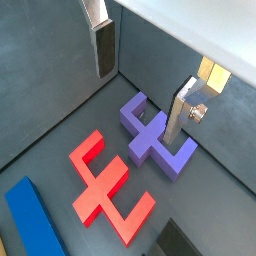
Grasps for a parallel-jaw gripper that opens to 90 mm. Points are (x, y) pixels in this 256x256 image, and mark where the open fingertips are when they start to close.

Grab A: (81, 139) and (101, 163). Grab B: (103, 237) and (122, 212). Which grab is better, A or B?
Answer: A

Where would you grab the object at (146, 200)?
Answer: [[77, 230], [118, 202]]

